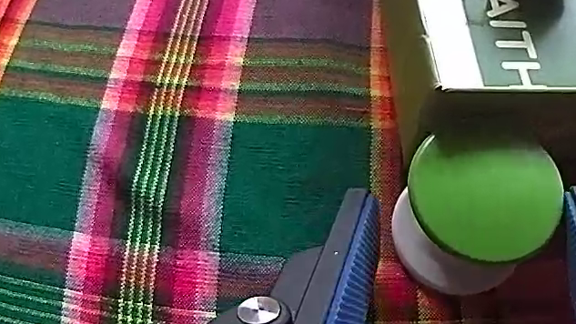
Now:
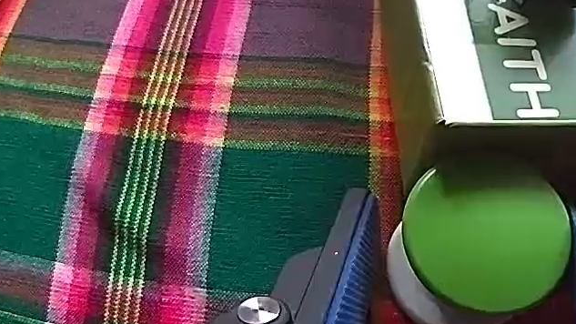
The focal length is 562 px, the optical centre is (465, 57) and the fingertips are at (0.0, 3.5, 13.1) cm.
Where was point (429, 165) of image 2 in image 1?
[428, 131]
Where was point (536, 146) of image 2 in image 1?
[528, 113]
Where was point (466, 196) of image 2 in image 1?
[463, 158]
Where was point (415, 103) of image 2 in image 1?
[413, 78]
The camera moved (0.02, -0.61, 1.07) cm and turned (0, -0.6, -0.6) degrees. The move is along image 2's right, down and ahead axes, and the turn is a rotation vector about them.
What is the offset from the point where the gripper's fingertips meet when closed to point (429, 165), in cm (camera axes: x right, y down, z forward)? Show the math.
In image 1: (428, 131)
Lens distortion: small
With the camera's turn undone = (428, 131) rotated by (0, 0.6, 0.6) degrees = (433, 131)
Parallax in y = 131 - 165 = -34 px
Pixels from centre = 131 - 57 = 74 px
Depth = (focal length × move down - pixels from centre × move ahead) / parallax = (562 × (-0.61) - 74 × 1.07) / (-34) = (-342.82 - 79.18) / (-34) = -422 / (-34) = 12.4 cm
Right of the camera = (x - centre x) × depth / focal length = (429 - 465) × 12.4 / 562 = -0.8 cm
Down from the camera = (y - centre y) × depth / focal length = (165 - 57) × 12.4 / 562 = 2.4 cm
Offset = (right, down, depth) - fingertips = (-0.8, 2.4, 12.4) - (0.0, 3.5, 13.1) = (-0.8, -1.1, -0.7) cm
Would closing now pinch that exact spot? maybe
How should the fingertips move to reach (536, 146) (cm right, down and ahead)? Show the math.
In image 1: (528, 113)
Lens distortion: small
With the camera's turn undone = (528, 113) rotated by (0, 0.6, 0.6) degrees = (533, 114)
Parallax in y = 114 - 146 = -32 px
Pixels from centre = 114 - 57 = 57 px
Depth = (focal length × move down - pixels from centre × move ahead) / parallax = (562 × (-0.61) - 57 × 1.07) / (-32) = (-342.82 - 60.99) / (-32) = -403.81 / (-32) = 12.6 cm
Right of the camera = (x - centre x) × depth / focal length = (536 - 465) × 12.6 / 562 = 1.6 cm
Down from the camera = (y - centre y) × depth / focal length = (146 - 57) × 12.6 / 562 = 2.0 cm
Offset = (right, down, depth) - fingertips = (1.6, 2.0, 12.6) - (0.0, 3.5, 13.1) = (1.6, -1.5, -0.5) cm
Would closing now pinch that exact spot? maybe
